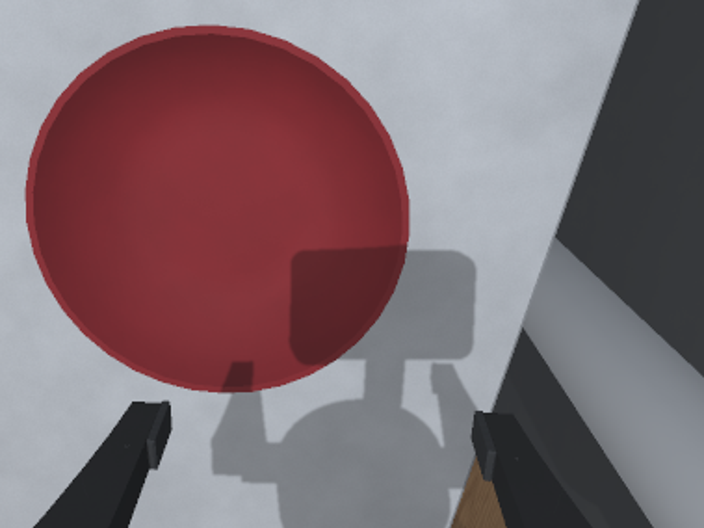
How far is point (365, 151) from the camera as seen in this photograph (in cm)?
24.7

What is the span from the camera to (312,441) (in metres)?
0.32

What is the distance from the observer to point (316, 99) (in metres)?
0.24

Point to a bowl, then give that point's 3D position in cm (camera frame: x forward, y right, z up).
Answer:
(218, 209), at (27.0, -5.8, 2.4)

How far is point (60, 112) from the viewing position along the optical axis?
0.737 ft

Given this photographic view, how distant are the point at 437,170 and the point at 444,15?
0.06 meters

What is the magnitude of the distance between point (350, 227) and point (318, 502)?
0.16 metres

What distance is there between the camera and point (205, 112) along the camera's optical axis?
0.25 m

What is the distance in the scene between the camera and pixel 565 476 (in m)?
0.94

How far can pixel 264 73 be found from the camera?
0.24 meters

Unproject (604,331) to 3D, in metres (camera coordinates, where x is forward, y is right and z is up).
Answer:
(0.529, 0.204, -0.055)

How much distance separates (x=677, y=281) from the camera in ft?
2.53

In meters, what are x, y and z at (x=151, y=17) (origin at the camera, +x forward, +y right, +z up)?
(0.244, -0.080, 0.098)

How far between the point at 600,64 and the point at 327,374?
7.12 inches
